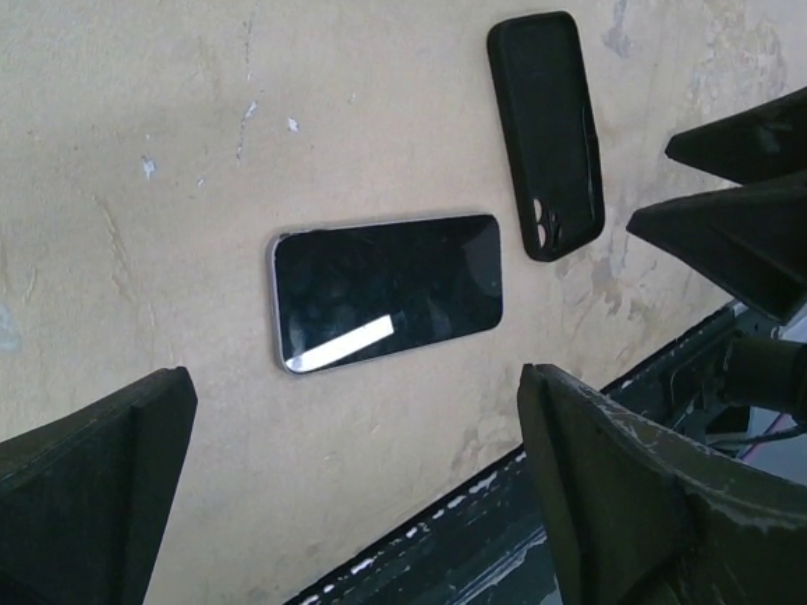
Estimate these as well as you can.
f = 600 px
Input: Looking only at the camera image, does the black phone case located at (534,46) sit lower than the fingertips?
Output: no
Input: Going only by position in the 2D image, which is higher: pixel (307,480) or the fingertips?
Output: the fingertips
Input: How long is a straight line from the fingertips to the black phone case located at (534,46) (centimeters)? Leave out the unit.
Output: 29.6
